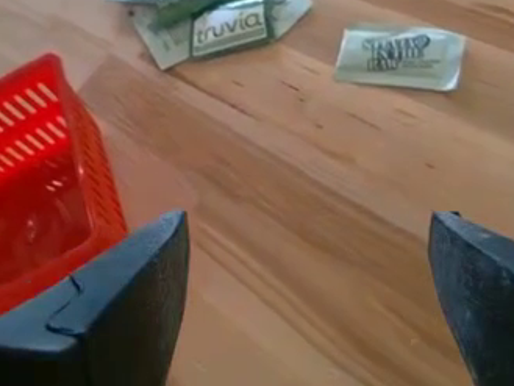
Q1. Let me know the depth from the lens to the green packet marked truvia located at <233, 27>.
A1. 30 cm

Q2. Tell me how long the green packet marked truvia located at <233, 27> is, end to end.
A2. 5 cm

